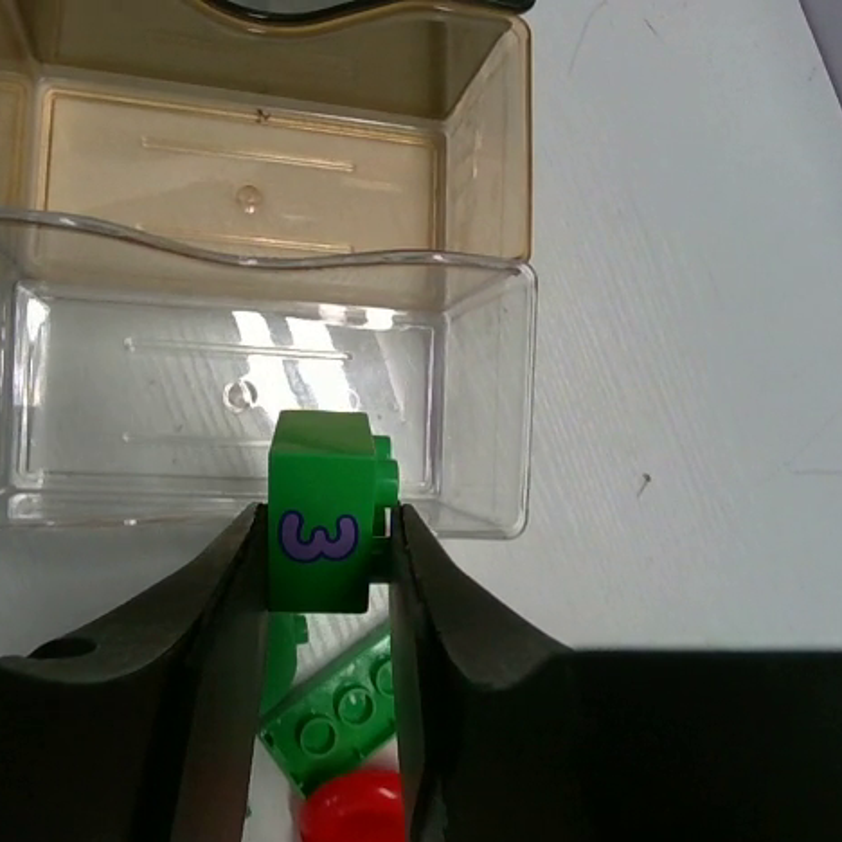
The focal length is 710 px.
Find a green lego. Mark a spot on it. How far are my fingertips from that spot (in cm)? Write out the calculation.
Where the fingertips would meet: pixel (332, 521), depth ~ 14.9 cm
Green lego: pixel (331, 724), depth ~ 23.9 cm
Ahead = object depth - fingertip depth = 23.9 - 14.9 = 9.0 cm
Right of the fingertips ~ -0.4 cm
Down from the fingertips ~ 7.9 cm
Distance = sqrt(ahead**2 + right**2 + down**2) = sqrt(9.0**2 + (-0.4)**2 + 7.9**2) = 12.0 cm
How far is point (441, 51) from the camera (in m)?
0.230
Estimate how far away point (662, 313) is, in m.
0.293
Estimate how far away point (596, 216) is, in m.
0.290
